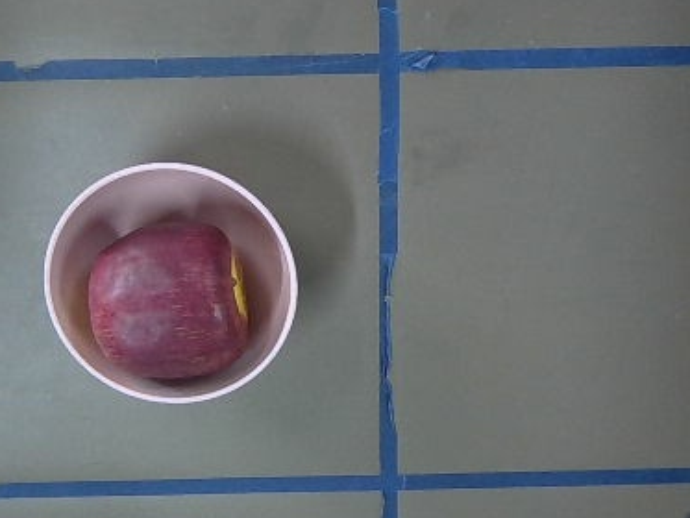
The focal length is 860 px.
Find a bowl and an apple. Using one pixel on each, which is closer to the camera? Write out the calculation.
Bowl: at (134, 198), depth ~ 43.3 cm
Apple: at (167, 300), depth ~ 38.9 cm
Compare the depths: 38.9 < 43.3
Closer to the camera: apple
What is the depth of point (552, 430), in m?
0.48
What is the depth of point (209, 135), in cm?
44.3
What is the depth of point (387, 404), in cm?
48.0
